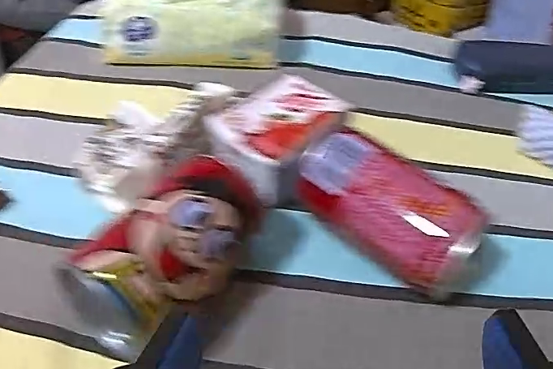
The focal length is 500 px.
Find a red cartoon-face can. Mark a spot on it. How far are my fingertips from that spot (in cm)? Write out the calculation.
Where the fingertips would meet: at (345, 313), depth ≈ 13.1 cm
Red cartoon-face can: at (390, 208), depth ≈ 21.4 cm
Forward = object depth − fingertip depth = 21.4 − 13.1 = 8.3 cm
Right of the fingertips ≈ 1.9 cm
Down from the fingertips ≈ -2.4 cm
Straight-line distance = √(forward² + right² + down²) = √(8.3² + 1.9² + (-2.4)²) = 8.8 cm
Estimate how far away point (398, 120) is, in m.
0.342
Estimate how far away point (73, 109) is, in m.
0.295
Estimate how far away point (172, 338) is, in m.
0.098
